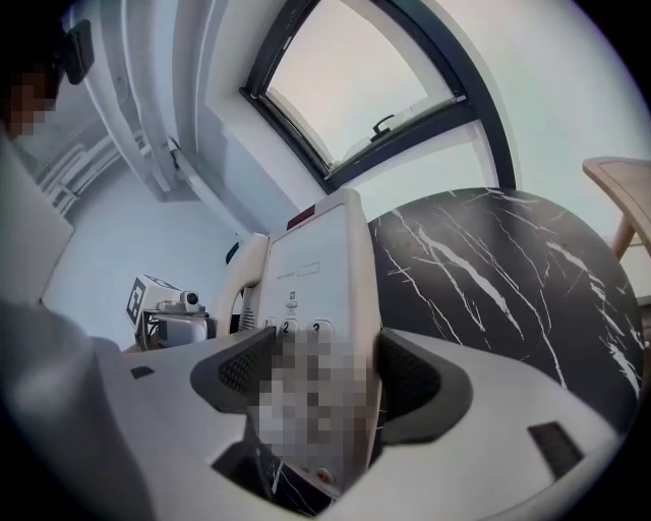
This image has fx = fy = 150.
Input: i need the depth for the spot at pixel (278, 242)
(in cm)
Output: 12.5 centimetres.
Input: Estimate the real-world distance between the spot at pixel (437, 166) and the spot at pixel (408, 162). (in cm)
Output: 14.2 centimetres.
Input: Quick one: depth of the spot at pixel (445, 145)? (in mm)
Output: 470 millimetres.
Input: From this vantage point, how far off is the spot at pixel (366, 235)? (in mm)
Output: 94 millimetres.
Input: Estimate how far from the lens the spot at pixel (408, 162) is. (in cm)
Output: 62.8 centimetres.
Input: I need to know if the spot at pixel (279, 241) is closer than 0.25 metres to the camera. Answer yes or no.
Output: Yes.
